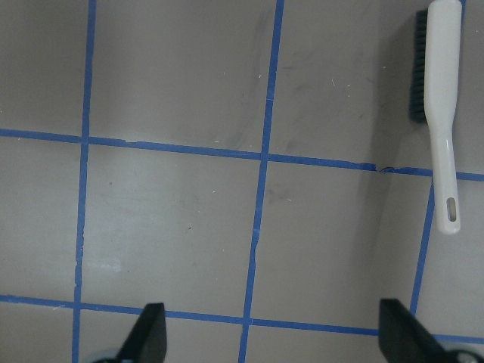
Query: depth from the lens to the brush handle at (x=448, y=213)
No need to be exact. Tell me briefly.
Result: It's about 40 centimetres away.
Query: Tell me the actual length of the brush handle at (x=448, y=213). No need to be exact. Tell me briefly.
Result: It's about 12 centimetres long.
